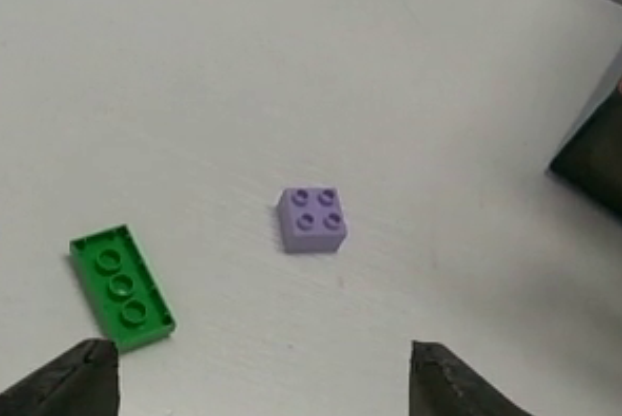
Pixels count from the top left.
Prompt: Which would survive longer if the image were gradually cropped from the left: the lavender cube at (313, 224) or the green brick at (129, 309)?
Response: the lavender cube

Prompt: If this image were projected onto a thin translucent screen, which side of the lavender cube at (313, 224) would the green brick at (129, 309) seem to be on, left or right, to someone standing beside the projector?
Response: left

